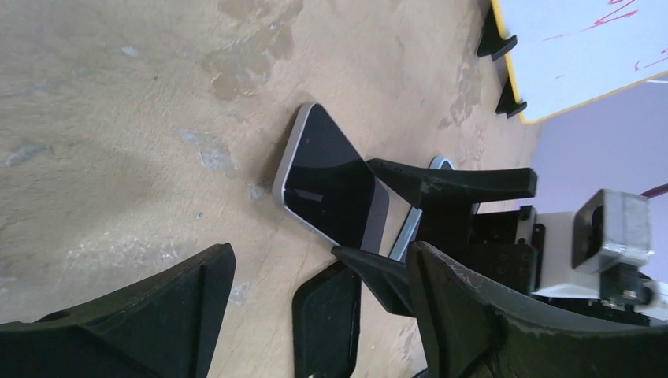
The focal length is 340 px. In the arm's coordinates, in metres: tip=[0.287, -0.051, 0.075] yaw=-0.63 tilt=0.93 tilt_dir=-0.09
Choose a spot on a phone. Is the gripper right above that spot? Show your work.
Phone: pixel (328, 189)
Going straight down, the gripper lands at: (231, 204)
Error right in the picture ≈ 0.063 m
Error up in the picture ≈ -0.007 m (measured in the arm's xy plane; from this camera angle, the point appears above the landing spot)
Picture right, in the arm's axes = (cos(yaw), sin(yaw)) = (cos(-0.63), sin(-0.63)) = (0.808, -0.589)
Picture up, in the arm's axes = (-sin(yaw), cos(yaw)) = (0.589, 0.808)
Move = error right × picture right + error up × picture up = 0.063 × (0.808, -0.589) + (-0.007) × (0.589, 0.808) = (0.047, -0.043) m
Target = tip + move = (0.287, -0.051) + (0.047, -0.043) = (0.334, -0.094) m
Distance to move = √(0.047² + (-0.043)²) = 0.064 m
Lined up (within 0.02 m)? 0.064 ≥ 0.02, so no
